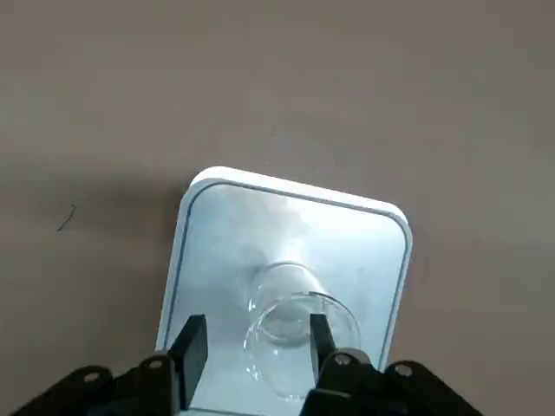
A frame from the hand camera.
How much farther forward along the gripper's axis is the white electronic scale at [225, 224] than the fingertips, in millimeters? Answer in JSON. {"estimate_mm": 47}
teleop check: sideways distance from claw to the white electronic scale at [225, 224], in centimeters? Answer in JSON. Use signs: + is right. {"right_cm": -2.3}
